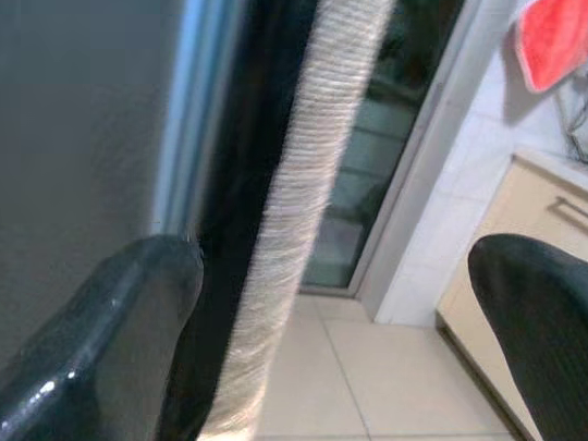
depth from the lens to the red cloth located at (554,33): 0.957 m
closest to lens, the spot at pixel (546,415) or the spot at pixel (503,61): the spot at pixel (546,415)
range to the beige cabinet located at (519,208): 1.123 m
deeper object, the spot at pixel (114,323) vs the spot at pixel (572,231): the spot at pixel (572,231)
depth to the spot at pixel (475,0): 1.030 m
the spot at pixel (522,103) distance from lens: 1.077 m
